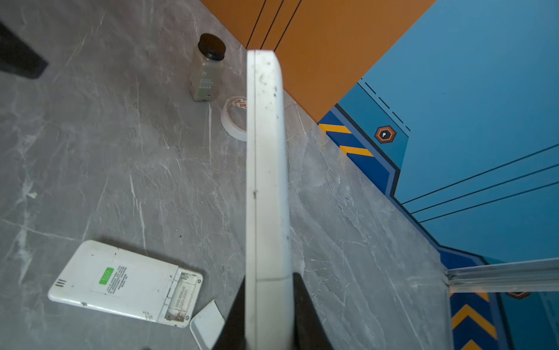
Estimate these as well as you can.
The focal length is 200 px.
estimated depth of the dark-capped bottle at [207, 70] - 13 in
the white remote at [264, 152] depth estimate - 3 in
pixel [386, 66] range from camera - 17 in
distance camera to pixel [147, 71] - 14 in
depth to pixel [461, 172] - 19 in
